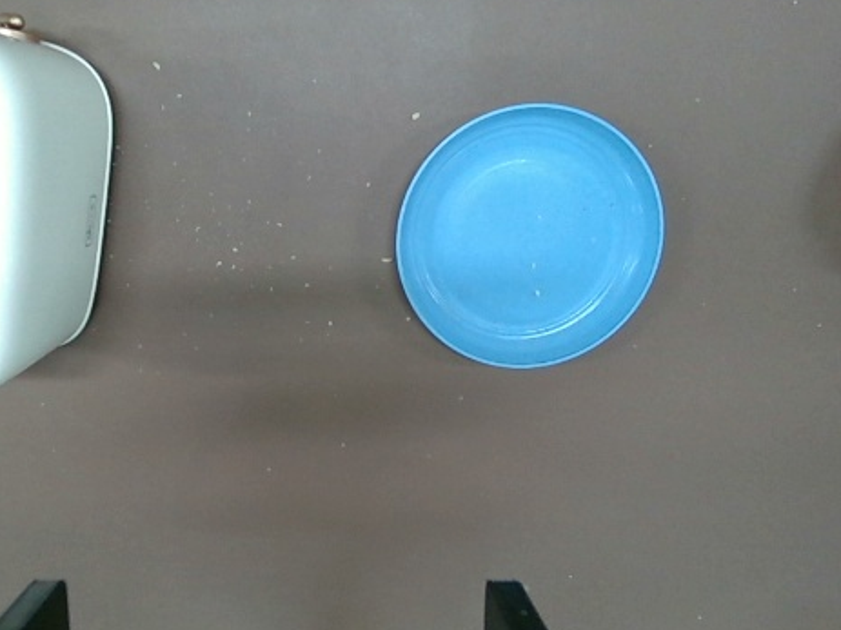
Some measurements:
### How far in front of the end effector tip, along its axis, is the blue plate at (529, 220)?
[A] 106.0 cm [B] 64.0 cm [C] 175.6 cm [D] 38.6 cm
[D] 38.6 cm

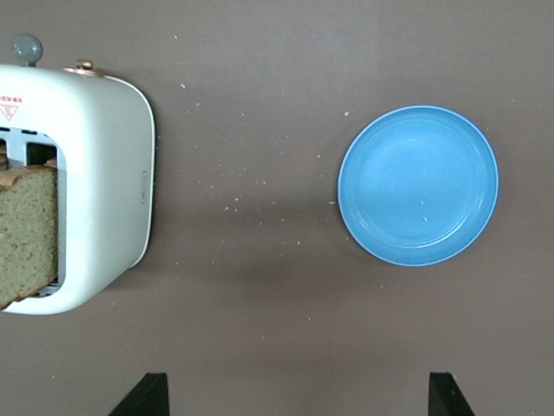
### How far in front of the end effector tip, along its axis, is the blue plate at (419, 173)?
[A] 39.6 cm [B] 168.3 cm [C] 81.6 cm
[A] 39.6 cm

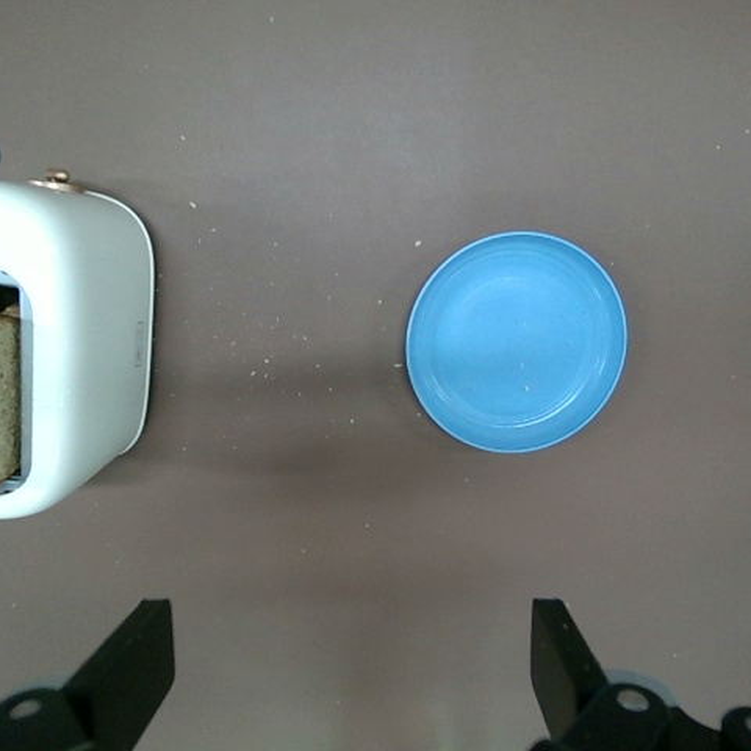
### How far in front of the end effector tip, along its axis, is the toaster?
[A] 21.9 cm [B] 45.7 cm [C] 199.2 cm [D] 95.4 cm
[A] 21.9 cm

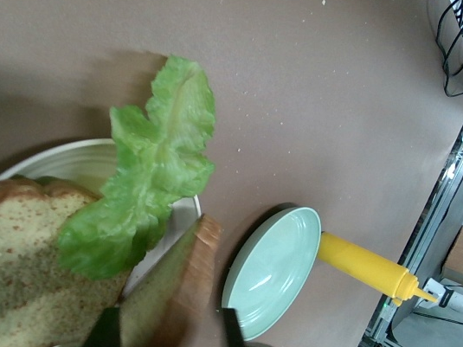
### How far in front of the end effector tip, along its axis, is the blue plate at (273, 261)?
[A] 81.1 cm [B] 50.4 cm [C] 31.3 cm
[C] 31.3 cm

